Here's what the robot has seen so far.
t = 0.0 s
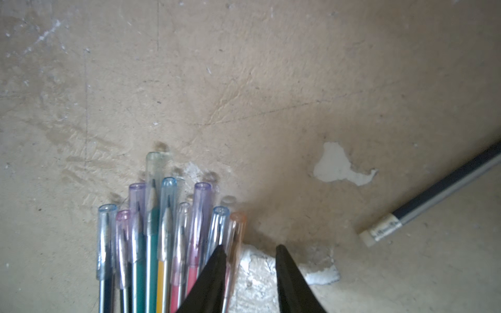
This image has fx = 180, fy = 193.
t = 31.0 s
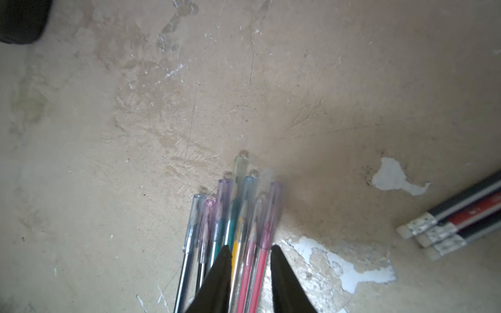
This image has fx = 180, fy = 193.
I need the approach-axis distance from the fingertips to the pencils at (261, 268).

2.1 cm

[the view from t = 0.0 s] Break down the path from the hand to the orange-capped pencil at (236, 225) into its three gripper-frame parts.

Left 0.8 cm / up 0.6 cm / forward 1.4 cm

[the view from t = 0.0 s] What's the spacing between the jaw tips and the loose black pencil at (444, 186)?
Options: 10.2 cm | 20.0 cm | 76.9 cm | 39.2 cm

10.2 cm

